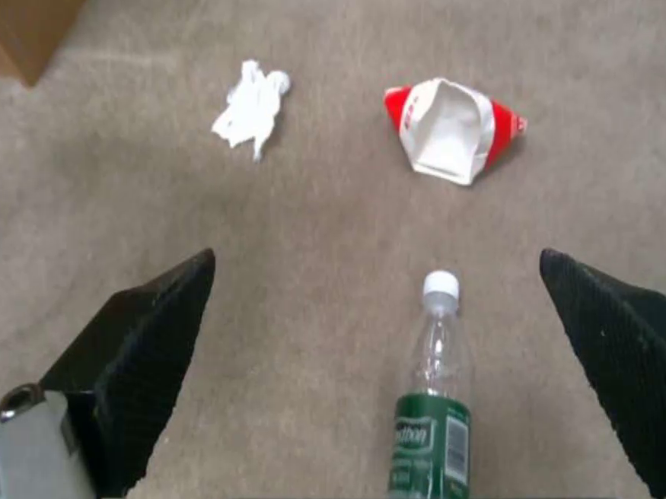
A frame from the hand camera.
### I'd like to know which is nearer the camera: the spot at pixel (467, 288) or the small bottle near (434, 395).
Closer: the small bottle near (434, 395)

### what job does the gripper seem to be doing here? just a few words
picking up litter

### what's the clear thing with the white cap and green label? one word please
bottle

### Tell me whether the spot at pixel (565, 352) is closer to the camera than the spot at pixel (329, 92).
yes

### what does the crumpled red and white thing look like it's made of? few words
paper or thin card

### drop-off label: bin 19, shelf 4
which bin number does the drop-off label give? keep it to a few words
bin 19

